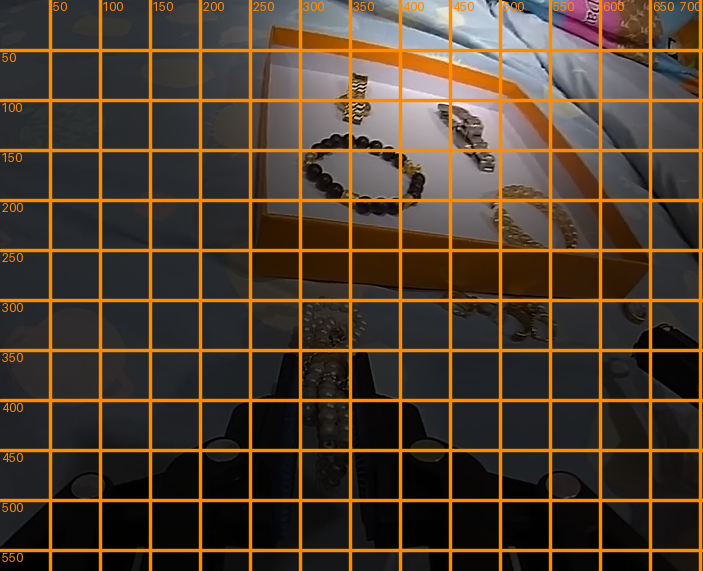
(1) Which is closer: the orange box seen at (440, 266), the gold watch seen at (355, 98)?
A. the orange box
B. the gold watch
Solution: A.
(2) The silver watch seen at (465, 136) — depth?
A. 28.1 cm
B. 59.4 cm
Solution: A.
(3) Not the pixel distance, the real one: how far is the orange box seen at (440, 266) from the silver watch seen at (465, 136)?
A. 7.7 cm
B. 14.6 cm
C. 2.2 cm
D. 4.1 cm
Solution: B.
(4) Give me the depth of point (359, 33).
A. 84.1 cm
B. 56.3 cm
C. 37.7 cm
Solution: C.
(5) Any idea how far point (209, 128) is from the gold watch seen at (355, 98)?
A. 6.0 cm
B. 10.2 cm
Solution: B.
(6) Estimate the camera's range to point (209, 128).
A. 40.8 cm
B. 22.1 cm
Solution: B.
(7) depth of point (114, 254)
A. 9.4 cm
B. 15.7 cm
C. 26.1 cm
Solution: B.
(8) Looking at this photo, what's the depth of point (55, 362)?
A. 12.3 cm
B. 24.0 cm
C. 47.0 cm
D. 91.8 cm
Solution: A.
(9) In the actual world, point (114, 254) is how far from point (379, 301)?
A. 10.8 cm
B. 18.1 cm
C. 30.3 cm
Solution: A.
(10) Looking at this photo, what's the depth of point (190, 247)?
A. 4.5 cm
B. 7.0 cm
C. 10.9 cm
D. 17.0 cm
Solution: D.
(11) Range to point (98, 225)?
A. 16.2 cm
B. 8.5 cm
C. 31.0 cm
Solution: A.
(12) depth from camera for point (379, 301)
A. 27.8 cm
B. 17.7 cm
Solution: B.
